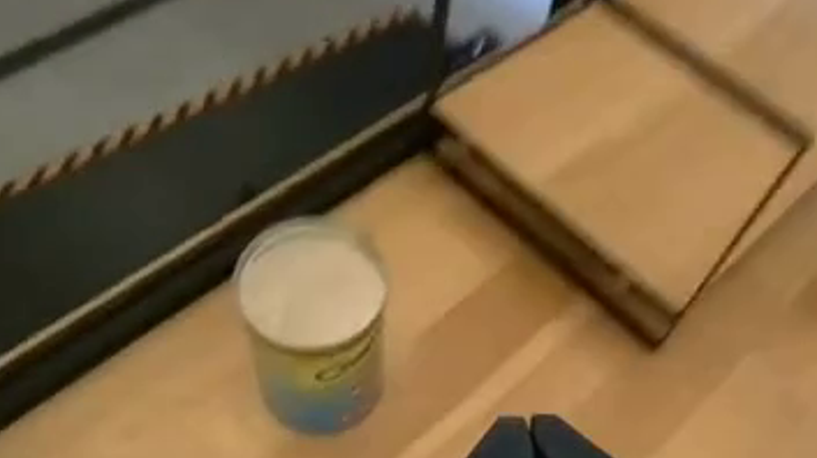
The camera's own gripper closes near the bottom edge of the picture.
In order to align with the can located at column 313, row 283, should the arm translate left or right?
Left
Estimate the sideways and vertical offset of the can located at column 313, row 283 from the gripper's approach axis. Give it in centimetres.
7.2 cm to the left; 4.4 cm down
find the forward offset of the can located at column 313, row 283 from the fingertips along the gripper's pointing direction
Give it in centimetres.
Roughly 22.1 cm
